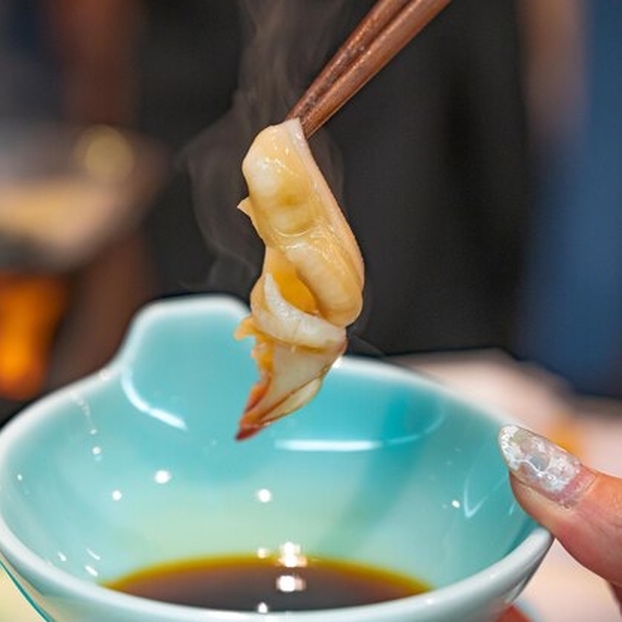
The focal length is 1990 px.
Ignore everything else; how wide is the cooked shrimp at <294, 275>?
20 mm
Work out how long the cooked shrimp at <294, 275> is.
57 mm
